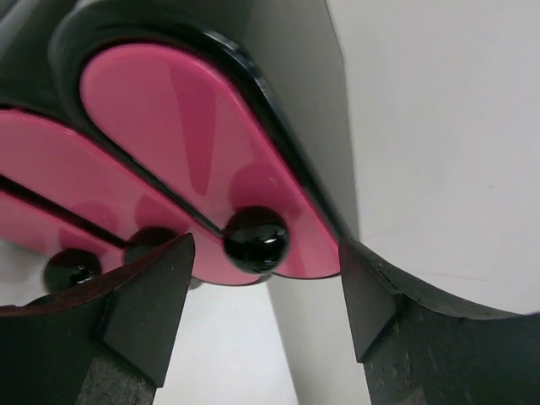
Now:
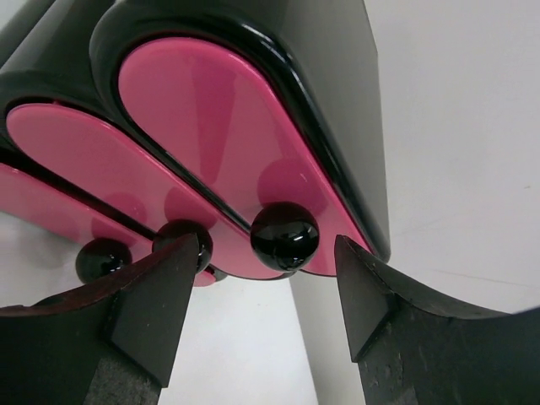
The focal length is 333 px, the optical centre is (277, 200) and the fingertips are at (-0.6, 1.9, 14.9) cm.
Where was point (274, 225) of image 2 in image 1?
[245, 228]
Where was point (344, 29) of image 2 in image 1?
[310, 35]
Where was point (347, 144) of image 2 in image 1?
[313, 147]
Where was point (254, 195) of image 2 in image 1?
[225, 200]
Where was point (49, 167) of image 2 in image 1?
[11, 177]
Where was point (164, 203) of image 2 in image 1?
[134, 211]
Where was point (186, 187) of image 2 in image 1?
[156, 194]
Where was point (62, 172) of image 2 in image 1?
[25, 182]
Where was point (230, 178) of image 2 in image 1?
[201, 184]
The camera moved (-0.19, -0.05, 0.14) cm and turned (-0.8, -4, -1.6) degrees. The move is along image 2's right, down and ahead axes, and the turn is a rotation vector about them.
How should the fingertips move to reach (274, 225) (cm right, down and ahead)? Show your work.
Same point in image 1: (245, 228)
Lens distortion: small
With the camera's turn undone = (245, 228) rotated by (0.8, 4, 1.6) degrees = (268, 223)
Parallax in x = 268 − 274 = -6 px, too small to triangulate
Depth ≈ 13.5 cm
Right of the camera = (x − centre x) × depth ÷ focal length = (274 − 277) × 13.5 ÷ 333 = -0.1 cm
Down from the camera = (y − centre y) × depth ÷ focal length = (225 − 200) × 13.5 ÷ 333 = 1.0 cm
Offset = (right, down, depth) − fingertips = (-0.1, 1.0, 13.5) − (-0.6, 1.9, 14.9) = (0.5, -0.9, -1.4) cm
Between the fingers? maybe
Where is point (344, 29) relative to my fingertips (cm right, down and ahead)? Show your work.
Same point in image 1: (310, 35)
Lens distortion: small
With the camera's turn undone = (310, 35) rotated by (0.8, 4, 1.6) degrees = (339, 29)
Parallax in x = 339 − 344 = -5 px, too small to triangulate
Depth ≈ 17.2 cm
Right of the camera = (x − centre x) × depth ÷ focal length = (344 − 277) × 17.2 ÷ 333 = 3.5 cm
Down from the camera = (y − centre y) × depth ÷ focal length = (29 − 200) × 17.2 ÷ 333 = -8.8 cm
Offset = (right, down, depth) − fingertips = (3.5, -8.8, 17.2) − (-0.6, 1.9, 14.9) = (4.1, -10.7, 2.3) cm
Between the fingers? no
